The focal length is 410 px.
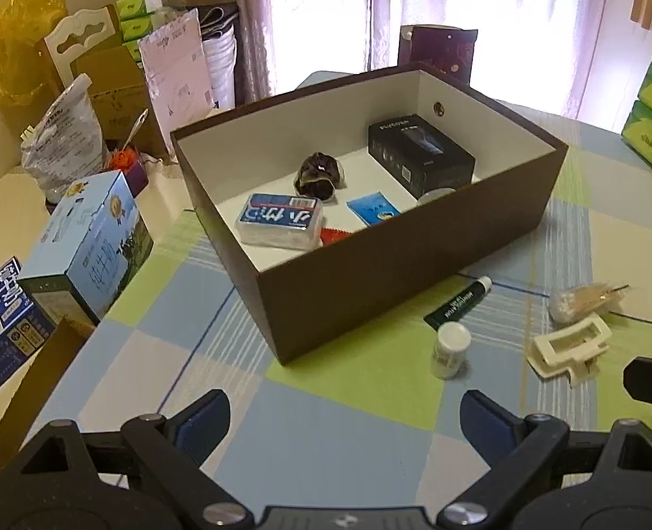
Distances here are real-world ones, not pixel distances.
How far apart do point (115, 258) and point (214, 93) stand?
1009mm

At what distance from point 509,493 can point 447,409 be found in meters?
0.255

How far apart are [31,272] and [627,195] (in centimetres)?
90.7

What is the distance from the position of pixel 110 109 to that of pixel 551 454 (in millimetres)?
1258

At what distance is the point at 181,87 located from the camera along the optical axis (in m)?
1.153

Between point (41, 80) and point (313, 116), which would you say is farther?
point (41, 80)

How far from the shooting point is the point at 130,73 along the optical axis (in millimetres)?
938

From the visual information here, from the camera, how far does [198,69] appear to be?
48.84 inches

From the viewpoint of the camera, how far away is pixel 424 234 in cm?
31.1

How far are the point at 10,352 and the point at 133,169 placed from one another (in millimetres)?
544

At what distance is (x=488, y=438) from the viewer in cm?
10.4

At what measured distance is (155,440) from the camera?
0.265 ft

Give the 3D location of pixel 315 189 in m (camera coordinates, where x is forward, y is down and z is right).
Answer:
(0.456, -0.084, -0.012)

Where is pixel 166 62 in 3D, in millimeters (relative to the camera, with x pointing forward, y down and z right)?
(1034, -595, -468)

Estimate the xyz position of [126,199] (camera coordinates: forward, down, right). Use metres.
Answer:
(0.716, -0.129, -0.379)

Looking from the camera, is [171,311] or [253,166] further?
[253,166]

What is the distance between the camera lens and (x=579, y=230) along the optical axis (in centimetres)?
42.7

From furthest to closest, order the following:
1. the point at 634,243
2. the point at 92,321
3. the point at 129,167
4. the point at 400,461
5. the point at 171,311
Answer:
the point at 129,167
the point at 92,321
the point at 634,243
the point at 171,311
the point at 400,461

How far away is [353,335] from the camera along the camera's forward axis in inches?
13.75

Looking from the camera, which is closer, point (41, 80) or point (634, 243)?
point (634, 243)

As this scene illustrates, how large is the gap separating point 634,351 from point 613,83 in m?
1.009

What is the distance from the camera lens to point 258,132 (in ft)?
1.456

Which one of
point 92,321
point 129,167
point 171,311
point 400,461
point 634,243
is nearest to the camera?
point 400,461
